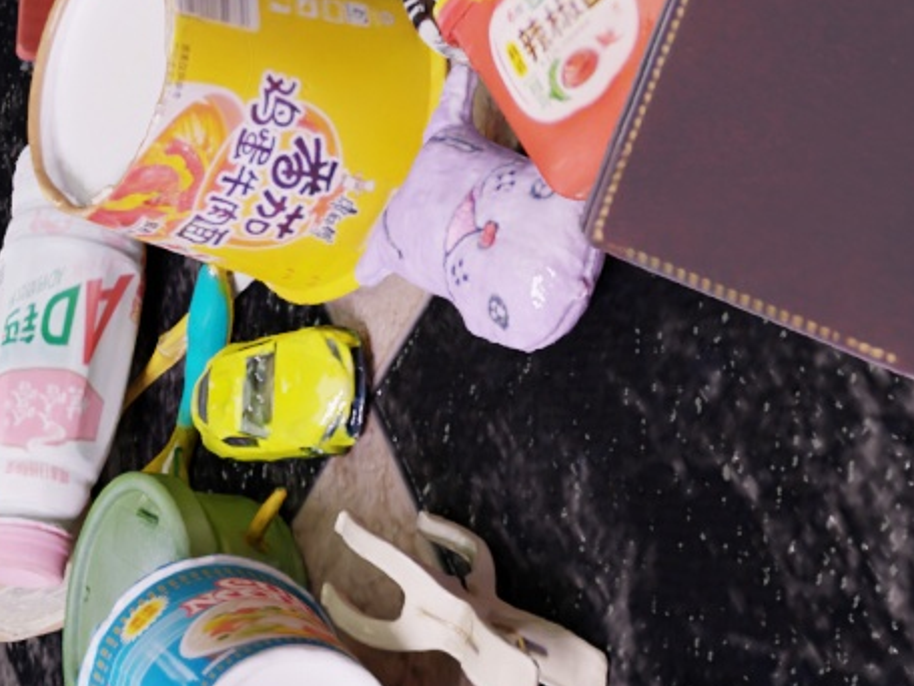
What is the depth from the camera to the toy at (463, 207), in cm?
58.6
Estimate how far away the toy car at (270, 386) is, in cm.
70.3
